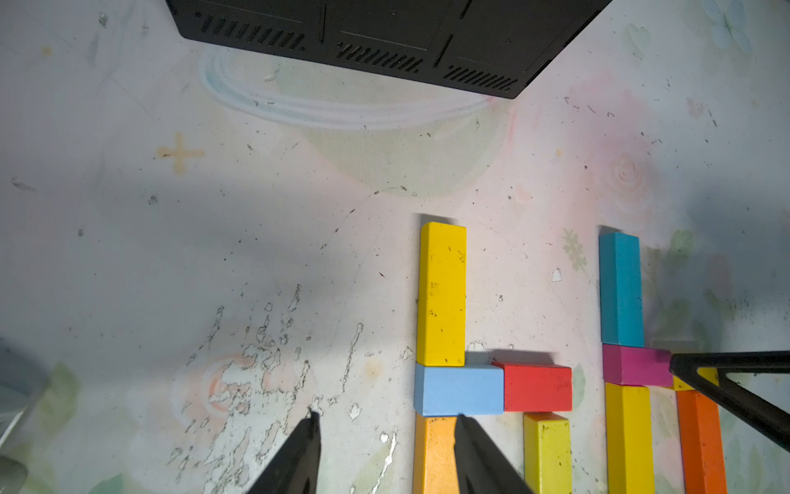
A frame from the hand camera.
Q: please estimate depth for the red block at <539, 388>
(Unit: metres)
A: 0.199
Q: Say the depth of the yellow block at <442, 239>. (Unit: metres)
A: 0.191
Q: What's the actual width across the yellow block at <442, 239>? (Unit: metres)
A: 0.032
